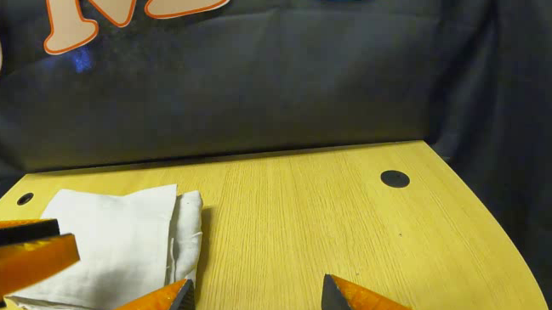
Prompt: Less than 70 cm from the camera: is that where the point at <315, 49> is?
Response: yes

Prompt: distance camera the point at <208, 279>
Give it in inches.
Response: It's about 12.5 in away.

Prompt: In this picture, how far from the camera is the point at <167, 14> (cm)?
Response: Its depth is about 40.2 cm.

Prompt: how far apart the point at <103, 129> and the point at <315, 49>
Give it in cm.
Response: 49.1 cm or so.

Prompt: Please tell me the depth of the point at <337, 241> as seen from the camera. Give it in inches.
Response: Depth: 14.3 in.

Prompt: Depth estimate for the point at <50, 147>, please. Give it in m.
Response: Maybe 0.528 m.

